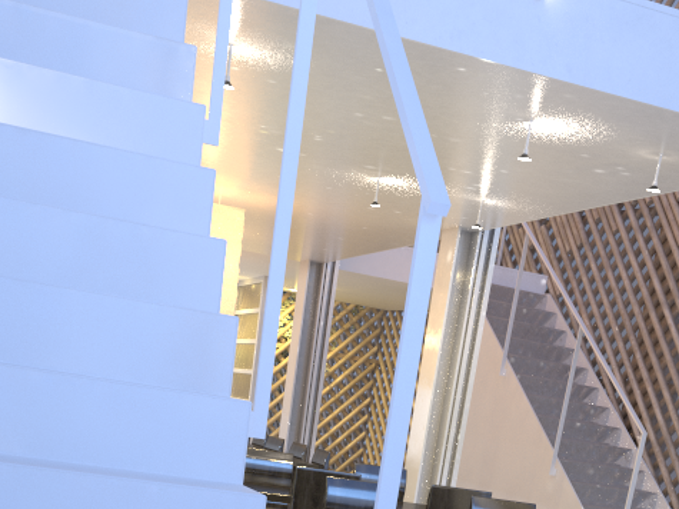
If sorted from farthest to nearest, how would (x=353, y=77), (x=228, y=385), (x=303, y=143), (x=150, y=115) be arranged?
(x=303, y=143) → (x=353, y=77) → (x=150, y=115) → (x=228, y=385)

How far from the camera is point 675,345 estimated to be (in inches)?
230

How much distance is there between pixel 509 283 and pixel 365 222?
217 cm

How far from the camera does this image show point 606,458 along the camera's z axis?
581 cm

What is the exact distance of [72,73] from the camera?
182 centimetres

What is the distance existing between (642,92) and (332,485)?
42.7 inches

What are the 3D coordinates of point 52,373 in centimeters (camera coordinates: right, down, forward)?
(-31, 11, 134)

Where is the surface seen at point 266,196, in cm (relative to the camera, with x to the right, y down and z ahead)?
(-25, -18, 465)

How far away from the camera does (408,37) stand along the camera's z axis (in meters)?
2.57

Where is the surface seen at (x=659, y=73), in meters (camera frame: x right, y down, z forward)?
(0.63, -0.32, 2.73)

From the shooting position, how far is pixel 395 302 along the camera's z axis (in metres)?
7.92

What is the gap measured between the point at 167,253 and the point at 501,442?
4.54 m

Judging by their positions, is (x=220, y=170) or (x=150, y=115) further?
(x=220, y=170)

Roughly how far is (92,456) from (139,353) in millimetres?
170

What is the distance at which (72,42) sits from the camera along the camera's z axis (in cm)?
194

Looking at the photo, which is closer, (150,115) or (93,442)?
(93,442)

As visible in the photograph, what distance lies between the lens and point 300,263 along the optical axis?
649 centimetres

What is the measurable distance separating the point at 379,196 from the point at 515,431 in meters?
1.98

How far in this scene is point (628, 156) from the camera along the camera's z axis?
3.18 meters

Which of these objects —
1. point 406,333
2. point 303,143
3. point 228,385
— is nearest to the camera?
point 406,333

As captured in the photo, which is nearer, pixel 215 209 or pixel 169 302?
pixel 169 302

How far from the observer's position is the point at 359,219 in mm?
4826

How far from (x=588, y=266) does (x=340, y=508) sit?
3902 mm
